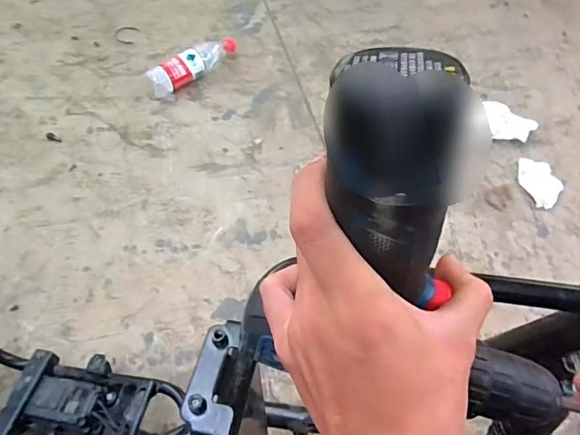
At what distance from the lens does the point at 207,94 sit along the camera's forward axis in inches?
40.65

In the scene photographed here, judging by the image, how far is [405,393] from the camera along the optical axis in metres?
0.185

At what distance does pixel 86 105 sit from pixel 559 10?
1202 mm

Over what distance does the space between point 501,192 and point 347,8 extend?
2.087 feet

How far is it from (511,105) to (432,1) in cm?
38.5

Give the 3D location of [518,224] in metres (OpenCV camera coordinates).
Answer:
(0.429, 0.013, 0.882)

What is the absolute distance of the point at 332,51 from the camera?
112.7 cm

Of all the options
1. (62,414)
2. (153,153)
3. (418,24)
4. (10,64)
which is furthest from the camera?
(418,24)

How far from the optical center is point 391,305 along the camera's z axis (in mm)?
191

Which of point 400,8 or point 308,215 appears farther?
point 400,8

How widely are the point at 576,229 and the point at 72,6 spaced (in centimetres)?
125.0

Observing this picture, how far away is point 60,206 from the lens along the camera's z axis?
0.879m

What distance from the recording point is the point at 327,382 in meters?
0.199

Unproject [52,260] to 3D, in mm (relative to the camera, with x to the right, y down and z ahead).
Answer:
(-412, 75, 813)

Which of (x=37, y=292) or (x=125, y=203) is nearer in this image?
(x=37, y=292)

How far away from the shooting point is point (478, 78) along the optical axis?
1109mm

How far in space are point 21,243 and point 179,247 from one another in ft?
0.925

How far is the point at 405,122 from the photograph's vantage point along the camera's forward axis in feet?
0.511

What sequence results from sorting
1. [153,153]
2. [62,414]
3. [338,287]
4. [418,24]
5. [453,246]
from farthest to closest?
[418,24]
[153,153]
[453,246]
[62,414]
[338,287]

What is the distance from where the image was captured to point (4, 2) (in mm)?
1187

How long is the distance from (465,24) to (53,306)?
3.730 ft

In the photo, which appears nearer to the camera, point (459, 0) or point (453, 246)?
point (453, 246)

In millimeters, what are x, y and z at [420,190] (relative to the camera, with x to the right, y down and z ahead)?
(49, -10, 174)
